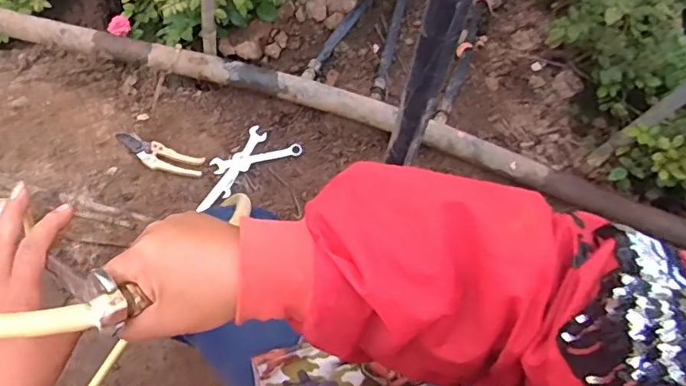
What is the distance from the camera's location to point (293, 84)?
104.3 centimetres

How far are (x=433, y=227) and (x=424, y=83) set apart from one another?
20.3 centimetres

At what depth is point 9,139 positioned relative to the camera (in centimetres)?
97.8

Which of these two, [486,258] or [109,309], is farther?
[486,258]

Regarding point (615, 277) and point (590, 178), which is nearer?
point (615, 277)

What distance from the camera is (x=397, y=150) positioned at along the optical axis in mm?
614

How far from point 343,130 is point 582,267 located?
0.794 meters

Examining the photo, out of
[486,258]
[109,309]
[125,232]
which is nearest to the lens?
[109,309]

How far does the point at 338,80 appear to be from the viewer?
43.25 inches

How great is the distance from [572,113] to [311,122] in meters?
0.523

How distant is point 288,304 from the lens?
0.333 metres

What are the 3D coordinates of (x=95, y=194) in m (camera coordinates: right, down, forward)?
(-0.459, 0.003, 0.966)

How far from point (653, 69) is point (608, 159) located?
0.576 ft

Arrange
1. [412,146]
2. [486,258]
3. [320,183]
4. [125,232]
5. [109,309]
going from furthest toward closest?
[320,183] > [125,232] > [412,146] > [486,258] > [109,309]

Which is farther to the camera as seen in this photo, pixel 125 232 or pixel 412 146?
pixel 125 232

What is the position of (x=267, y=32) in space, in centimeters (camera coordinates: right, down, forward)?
(-15.7, -33.1, 110.7)

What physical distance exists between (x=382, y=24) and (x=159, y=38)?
1.605ft

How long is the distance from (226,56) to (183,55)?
104 millimetres

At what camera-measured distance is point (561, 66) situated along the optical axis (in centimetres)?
121.8

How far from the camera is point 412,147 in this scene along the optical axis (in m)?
0.600

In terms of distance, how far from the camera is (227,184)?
1022 millimetres

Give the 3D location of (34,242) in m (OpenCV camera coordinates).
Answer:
(-0.220, 0.036, 0.367)

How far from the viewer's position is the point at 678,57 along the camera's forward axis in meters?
1.046
